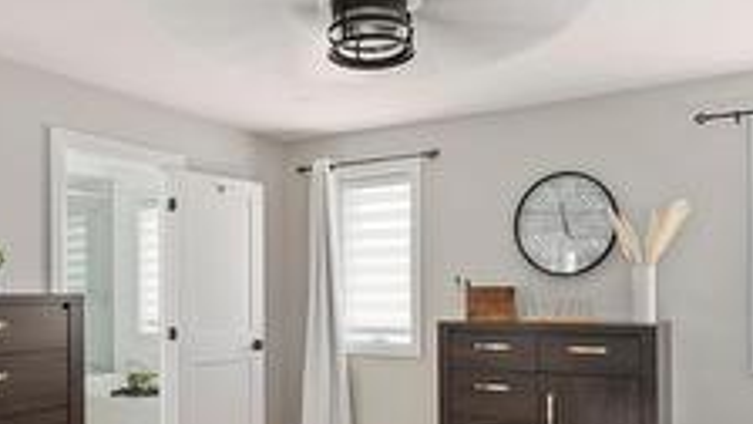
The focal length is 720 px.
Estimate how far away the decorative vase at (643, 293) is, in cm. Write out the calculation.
Endpoints: (644, 263), (644, 323)
Actual span ≈ 31.0 cm
Apparent span = 323 - 263 = 60 px
Distance = focal length × actual span / apparent span = 720 × 31.0 / 60 = 372.0 cm
